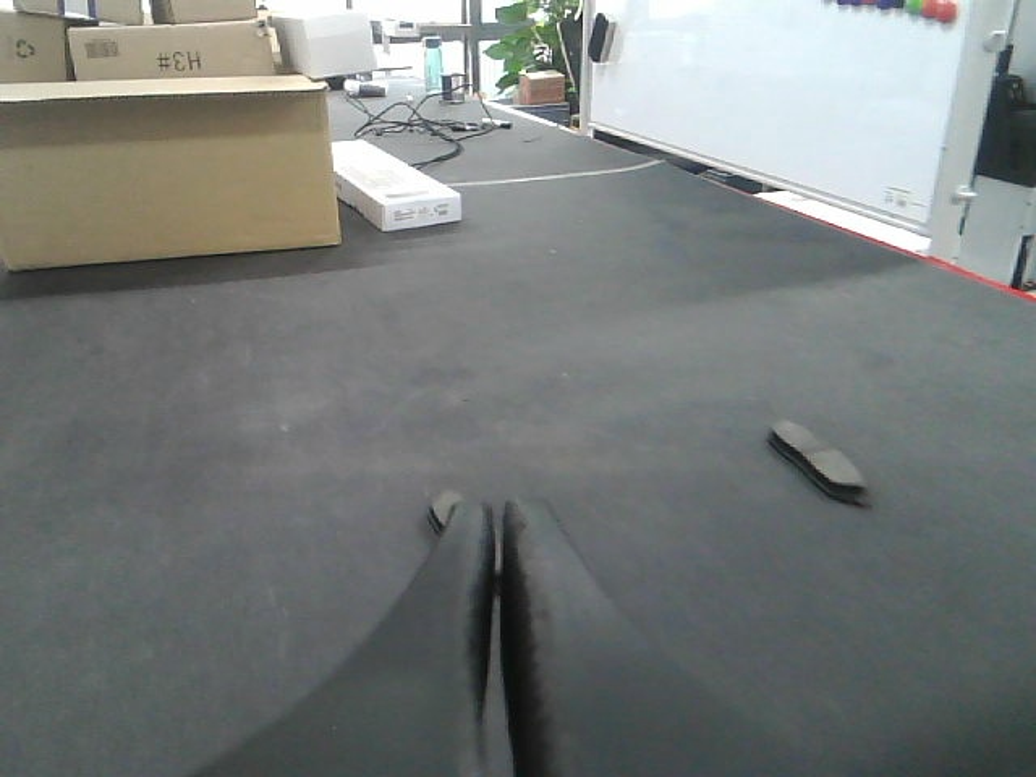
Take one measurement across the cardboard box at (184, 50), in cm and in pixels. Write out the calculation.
Actual size ≈ 26.9 cm
Endpoints: (72, 55), (271, 47)
Size in pixels = √((271 - 72)² + (55 - 47)²) = 199 px
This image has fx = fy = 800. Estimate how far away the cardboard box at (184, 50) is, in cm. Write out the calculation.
Distance = focal length × actual size / size in pixels = 800 × 26.9 / 199 = 108.1 cm
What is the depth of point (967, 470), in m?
0.630
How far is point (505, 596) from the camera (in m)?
0.104
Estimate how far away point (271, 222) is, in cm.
115.0
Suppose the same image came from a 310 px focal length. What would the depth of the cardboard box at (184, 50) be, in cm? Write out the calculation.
Distance = focal length × actual size / size in pixels = 310 × 26.9 / 199 = 41.9 cm
